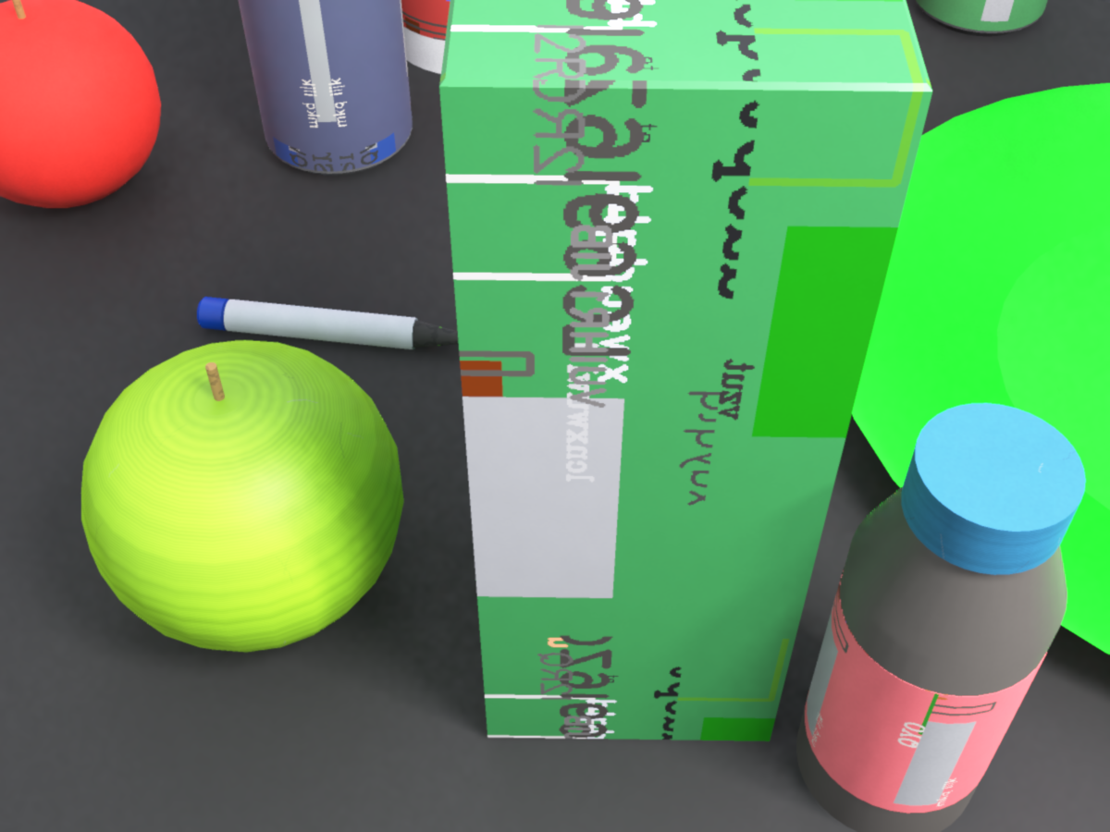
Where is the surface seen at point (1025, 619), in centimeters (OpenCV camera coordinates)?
(8.8, 3.8, 24.9)

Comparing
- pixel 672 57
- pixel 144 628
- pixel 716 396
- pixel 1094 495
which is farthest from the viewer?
pixel 1094 495

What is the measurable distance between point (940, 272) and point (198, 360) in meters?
0.235

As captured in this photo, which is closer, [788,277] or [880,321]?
[788,277]

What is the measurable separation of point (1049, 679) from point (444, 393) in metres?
0.186

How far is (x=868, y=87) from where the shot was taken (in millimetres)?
186

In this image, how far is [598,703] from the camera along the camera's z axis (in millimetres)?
314

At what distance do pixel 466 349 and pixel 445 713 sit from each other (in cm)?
13.6

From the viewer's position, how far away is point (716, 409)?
0.236 meters

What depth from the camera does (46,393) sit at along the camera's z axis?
1.323 feet

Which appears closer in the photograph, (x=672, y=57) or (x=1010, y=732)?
(x=672, y=57)

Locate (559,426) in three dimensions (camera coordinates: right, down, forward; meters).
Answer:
(0.001, 0.002, 0.240)

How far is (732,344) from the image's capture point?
0.224 m

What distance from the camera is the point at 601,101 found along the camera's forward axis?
0.188 m

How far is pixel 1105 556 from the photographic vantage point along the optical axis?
351mm

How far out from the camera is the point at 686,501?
10.07 inches

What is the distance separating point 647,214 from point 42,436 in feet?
0.829
